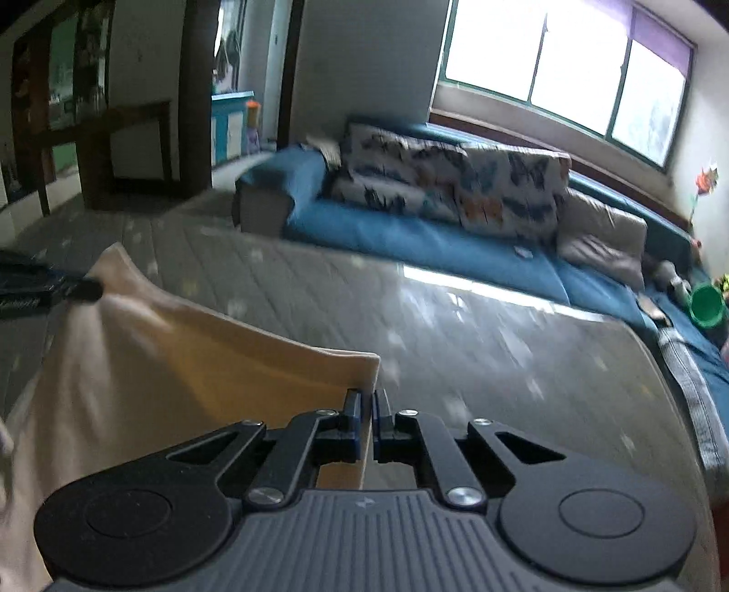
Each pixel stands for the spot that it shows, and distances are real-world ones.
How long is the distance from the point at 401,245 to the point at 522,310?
824mm

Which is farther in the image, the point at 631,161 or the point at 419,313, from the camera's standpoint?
the point at 631,161

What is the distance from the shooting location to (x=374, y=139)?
150.3 centimetres

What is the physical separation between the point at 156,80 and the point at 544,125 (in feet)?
9.049

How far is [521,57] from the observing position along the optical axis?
5.611 ft

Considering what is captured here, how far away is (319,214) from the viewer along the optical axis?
51.77 inches

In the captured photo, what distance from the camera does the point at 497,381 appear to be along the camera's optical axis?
0.320 metres

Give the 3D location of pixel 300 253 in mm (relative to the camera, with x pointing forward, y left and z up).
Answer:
(454, 86, 86)

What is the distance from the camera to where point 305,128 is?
173.2cm

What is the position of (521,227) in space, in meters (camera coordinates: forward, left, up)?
(1.476, -0.762, 0.432)

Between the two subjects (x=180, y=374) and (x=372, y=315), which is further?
(x=372, y=315)

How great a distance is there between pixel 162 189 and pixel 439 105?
2.106 meters

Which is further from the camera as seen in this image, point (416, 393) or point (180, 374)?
point (416, 393)

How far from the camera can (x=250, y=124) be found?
303.2cm

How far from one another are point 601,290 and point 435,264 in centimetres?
79.5

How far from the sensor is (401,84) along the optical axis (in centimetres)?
149.8

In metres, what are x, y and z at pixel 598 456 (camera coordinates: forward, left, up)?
(0.253, -0.230, -0.137)

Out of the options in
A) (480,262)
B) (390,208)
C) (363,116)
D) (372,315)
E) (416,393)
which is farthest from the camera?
(363,116)

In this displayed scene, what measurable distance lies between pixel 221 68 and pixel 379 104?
228.7 centimetres

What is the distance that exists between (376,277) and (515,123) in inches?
87.18

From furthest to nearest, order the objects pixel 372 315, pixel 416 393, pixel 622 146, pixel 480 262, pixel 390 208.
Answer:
1. pixel 622 146
2. pixel 390 208
3. pixel 480 262
4. pixel 372 315
5. pixel 416 393

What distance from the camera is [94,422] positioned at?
0.567 ft

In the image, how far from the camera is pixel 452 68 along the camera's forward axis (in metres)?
1.921
